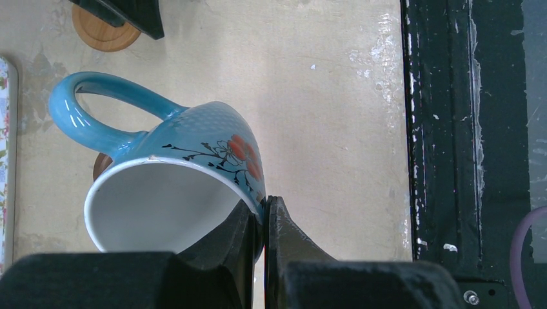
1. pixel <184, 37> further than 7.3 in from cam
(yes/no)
Yes
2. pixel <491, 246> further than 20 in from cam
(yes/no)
No
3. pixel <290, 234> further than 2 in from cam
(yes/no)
Yes
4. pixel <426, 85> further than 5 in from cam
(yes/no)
Yes
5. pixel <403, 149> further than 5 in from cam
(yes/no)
Yes
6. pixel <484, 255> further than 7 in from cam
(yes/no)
Yes
